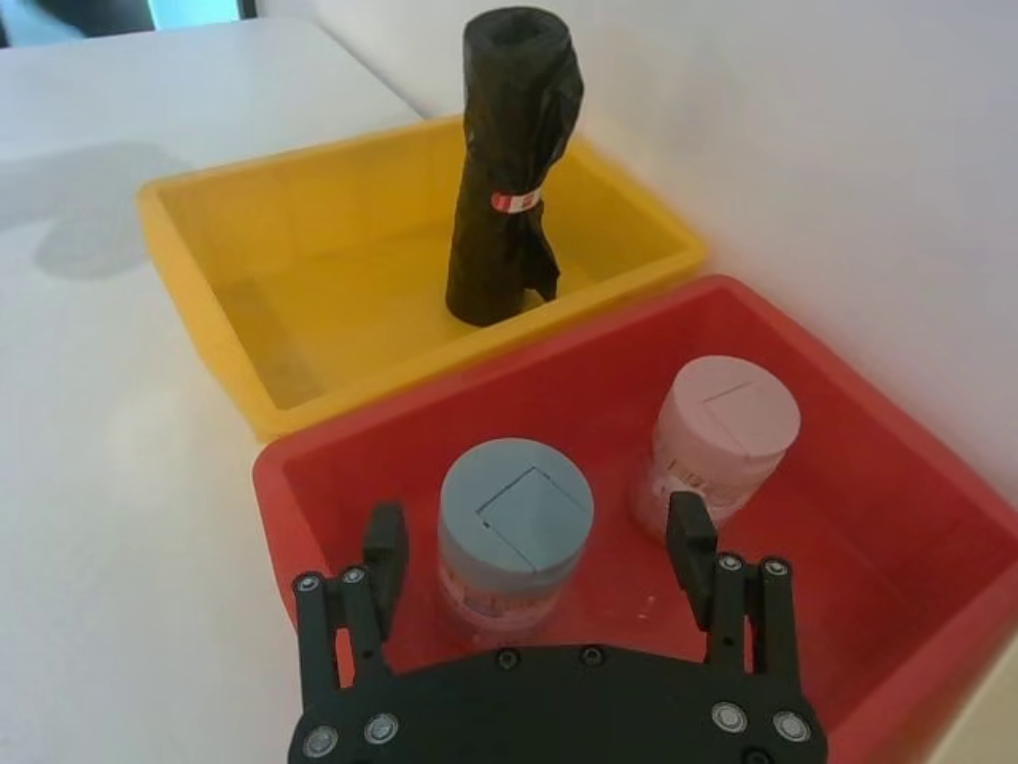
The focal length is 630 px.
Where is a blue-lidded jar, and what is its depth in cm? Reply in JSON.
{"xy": [512, 516], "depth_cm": 19.3}
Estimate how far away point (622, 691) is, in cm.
10.7
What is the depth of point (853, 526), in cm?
28.4
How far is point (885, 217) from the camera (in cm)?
26.8
